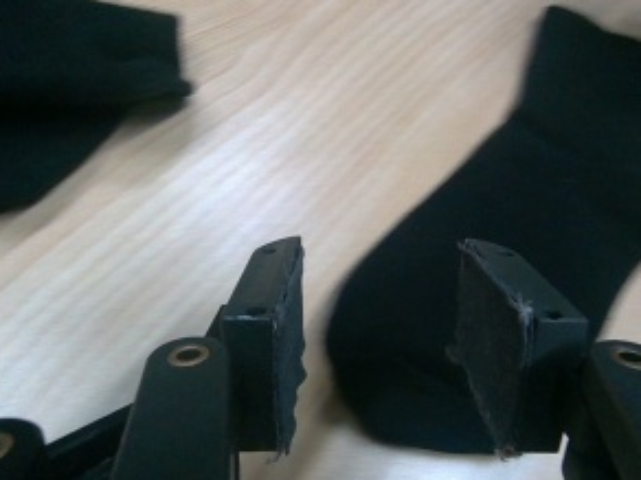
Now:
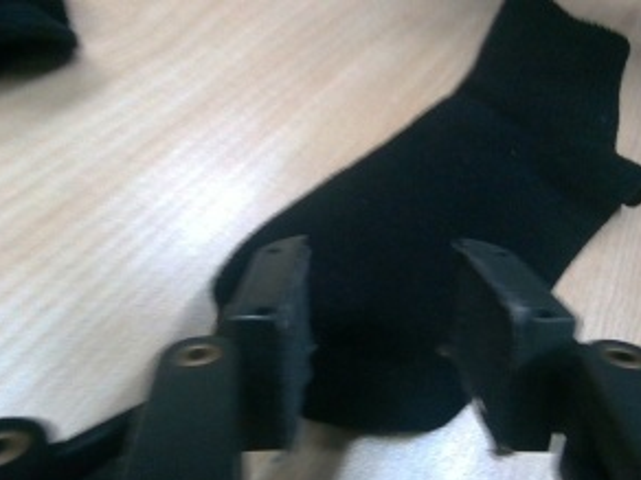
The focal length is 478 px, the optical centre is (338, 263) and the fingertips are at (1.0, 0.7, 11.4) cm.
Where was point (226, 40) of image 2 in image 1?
[318, 80]
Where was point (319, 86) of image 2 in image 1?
[404, 127]
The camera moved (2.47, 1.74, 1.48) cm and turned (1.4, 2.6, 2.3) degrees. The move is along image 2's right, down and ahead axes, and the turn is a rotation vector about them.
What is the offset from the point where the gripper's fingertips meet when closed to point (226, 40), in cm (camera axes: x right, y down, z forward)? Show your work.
In image 1: (318, 80)
Lens distortion: small
With the camera's turn undone = (318, 80) rotated by (-1.4, -2.6, -2.3) degrees = (289, 94)
Shift in x = 289 - 226 = 63 px
Pixels from centre = 289 - 338 = -49 px
Depth = (focal length * move right - pixels from centre * move ahead) / shift = (478 * 2.47 - (-49) * 1.48) / 63 = (1180.66 - (-72.52)) / 63 = 1253.18 / 63 = 19.9 cm
Right of the camera = (x - centre x) * depth / focal length = (226 - 338) * 19.9 / 478 = -4.7 cm
Down from the camera = (y - centre y) * depth / focal length = (40 - 263) * 19.9 / 478 = -9.3 cm
Offset = (right, down, depth) - fingertips = (-4.7, -9.3, 19.9) - (1.0, 0.7, 11.4) = (-5.7, -10.0, 8.5) cm
Between the fingers? no
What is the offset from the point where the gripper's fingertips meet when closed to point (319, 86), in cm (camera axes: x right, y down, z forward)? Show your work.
In image 1: (404, 127)
Lens distortion: small
With the camera's turn undone = (404, 127) rotated by (-1.4, -2.6, -2.3) degrees = (376, 138)
Shift in x = 376 - 319 = 57 px
Pixels from centre = 376 - 338 = 38 px
Depth = (focal length * move right - pixels from centre * move ahead) / shift = (478 * 2.47 - 38 * 1.48) / 57 = (1180.66 - 56.24) / 57 = 1124.42 / 57 = 19.7 cm
Right of the camera = (x - centre x) * depth / focal length = (319 - 338) * 19.7 / 478 = -0.8 cm
Down from the camera = (y - centre y) * depth / focal length = (86 - 263) * 19.7 / 478 = -7.3 cm
Offset = (right, down, depth) - fingertips = (-0.8, -7.3, 19.7) - (1.0, 0.7, 11.4) = (-1.8, -8.0, 8.3) cm
Between the fingers? no
